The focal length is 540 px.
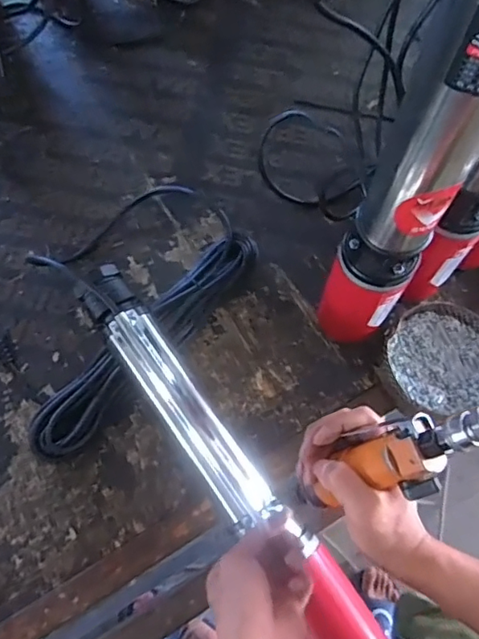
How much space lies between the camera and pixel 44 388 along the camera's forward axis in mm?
648

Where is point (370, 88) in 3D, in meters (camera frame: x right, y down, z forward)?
(0.176, -0.309, 0.722)

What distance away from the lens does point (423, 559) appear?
15.69 inches

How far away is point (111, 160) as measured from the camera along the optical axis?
30.02 inches

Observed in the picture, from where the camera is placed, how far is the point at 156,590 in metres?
1.204

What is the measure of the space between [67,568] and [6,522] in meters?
0.087

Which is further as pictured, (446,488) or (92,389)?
(446,488)

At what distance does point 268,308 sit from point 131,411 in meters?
0.210

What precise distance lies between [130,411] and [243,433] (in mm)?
135

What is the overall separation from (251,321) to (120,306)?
0.171 metres

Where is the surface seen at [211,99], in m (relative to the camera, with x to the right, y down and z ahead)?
(-0.042, -0.332, 0.815)

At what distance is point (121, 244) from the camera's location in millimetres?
723

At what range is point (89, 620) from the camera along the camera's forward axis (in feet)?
3.759

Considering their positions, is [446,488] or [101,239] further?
[446,488]

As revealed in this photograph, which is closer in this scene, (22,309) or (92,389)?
(92,389)

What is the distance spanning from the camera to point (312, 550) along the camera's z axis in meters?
0.530

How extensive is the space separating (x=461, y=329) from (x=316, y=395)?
197mm

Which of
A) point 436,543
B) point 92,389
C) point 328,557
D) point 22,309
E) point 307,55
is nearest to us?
point 436,543

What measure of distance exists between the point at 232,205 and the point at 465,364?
1.184 ft

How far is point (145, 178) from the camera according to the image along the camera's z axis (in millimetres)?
752

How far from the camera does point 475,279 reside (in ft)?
2.292

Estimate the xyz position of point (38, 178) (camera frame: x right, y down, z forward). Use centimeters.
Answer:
(-28.0, -19.7, 75.5)

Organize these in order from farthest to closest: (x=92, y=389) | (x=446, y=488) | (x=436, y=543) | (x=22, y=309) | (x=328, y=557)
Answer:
(x=446, y=488)
(x=22, y=309)
(x=92, y=389)
(x=328, y=557)
(x=436, y=543)
